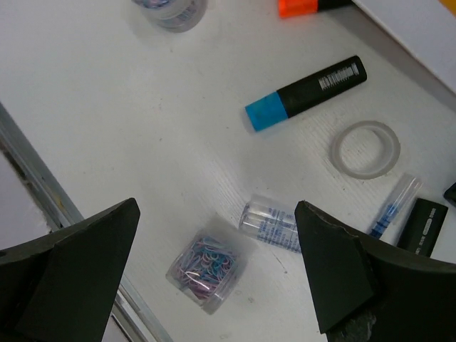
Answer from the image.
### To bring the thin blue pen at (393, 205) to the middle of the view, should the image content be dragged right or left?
Left

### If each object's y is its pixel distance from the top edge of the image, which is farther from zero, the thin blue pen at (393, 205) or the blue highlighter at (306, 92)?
The thin blue pen

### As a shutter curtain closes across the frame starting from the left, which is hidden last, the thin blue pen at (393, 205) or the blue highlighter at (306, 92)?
The thin blue pen

